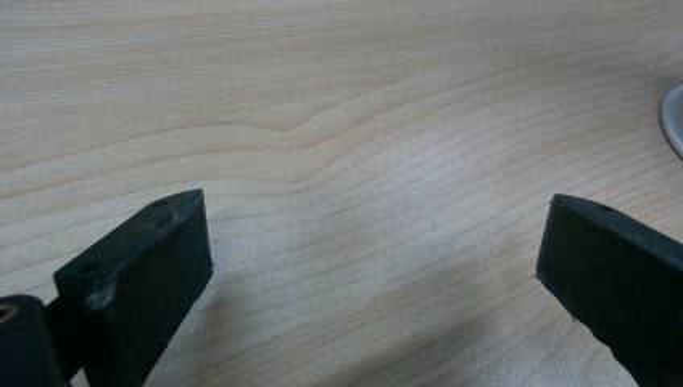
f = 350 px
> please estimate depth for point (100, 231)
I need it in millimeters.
110
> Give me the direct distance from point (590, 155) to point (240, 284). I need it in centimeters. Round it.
15
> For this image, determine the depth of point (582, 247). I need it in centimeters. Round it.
8
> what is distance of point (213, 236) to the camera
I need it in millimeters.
113
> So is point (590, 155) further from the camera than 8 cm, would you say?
Yep
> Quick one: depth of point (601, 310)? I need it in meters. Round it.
0.07
